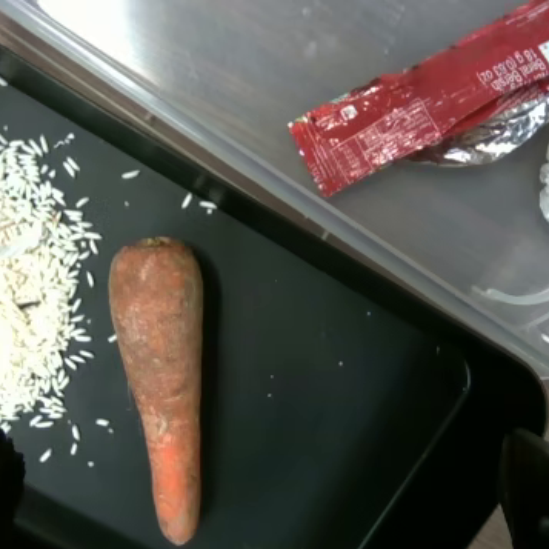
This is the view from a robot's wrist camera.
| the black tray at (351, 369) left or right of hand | Right |
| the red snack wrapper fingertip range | 14.6 cm |
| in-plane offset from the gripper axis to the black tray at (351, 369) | Right by 4.0 cm; down by 5.6 cm |
